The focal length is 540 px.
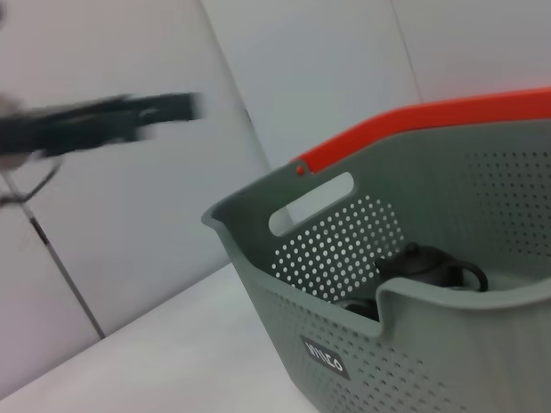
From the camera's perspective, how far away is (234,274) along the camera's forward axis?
2.882 ft

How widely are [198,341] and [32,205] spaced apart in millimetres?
326

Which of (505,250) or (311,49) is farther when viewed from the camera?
(311,49)

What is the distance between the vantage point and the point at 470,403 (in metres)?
0.264

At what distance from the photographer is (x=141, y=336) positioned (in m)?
0.802

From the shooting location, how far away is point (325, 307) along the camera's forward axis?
337 mm

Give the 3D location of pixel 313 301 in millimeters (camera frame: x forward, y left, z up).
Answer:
(349, -25, -62)

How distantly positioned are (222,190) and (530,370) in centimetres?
73.3

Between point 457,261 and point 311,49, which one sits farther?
point 311,49

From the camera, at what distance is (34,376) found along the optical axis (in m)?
0.839

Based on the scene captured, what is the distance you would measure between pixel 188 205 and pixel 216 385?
0.370 metres

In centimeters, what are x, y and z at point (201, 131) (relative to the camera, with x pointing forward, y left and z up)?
(89.7, 12.3, 12.5)

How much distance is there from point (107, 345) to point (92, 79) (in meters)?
0.401

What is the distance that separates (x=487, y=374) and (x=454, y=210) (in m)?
0.359

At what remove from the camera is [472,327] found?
230mm

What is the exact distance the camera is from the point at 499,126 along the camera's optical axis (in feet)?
1.603

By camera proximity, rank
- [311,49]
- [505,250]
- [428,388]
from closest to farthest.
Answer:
[428,388], [505,250], [311,49]

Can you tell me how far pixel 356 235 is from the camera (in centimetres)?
60.3

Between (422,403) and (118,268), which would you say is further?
(118,268)

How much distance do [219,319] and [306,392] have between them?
10.80 inches

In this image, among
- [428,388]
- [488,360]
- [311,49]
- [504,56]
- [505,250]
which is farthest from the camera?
[311,49]

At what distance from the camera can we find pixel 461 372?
10.05 inches

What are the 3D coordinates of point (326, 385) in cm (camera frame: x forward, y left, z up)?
(42.5, -4.0, -14.1)
